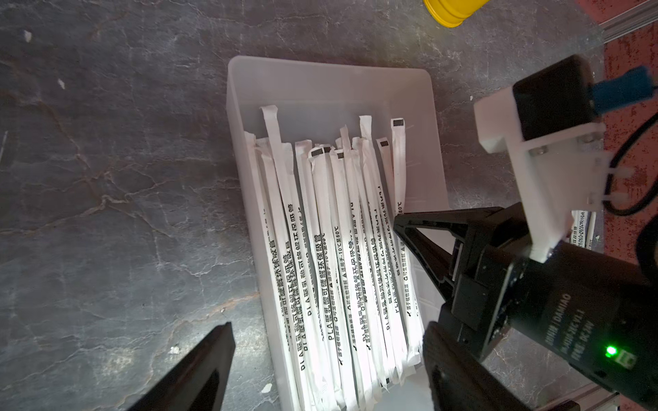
* **pixel (448, 131) depth (from camera) (inches):** 11.9
* **depth to pixel (482, 20) (inches):** 13.5
* **pixel (464, 391) range from camera (inches):** 2.7
* **pixel (572, 27) camera depth (inches):** 18.4
* **3D dist pixel (482, 20) to pixel (100, 25) (inches):** 17.8
* **3D distance between pixel (464, 391) and pixel (248, 236) (inches):** 6.6
* **pixel (248, 236) z-depth (inches):** 7.7
* **pixel (100, 25) distance to camera (inches):** 6.3
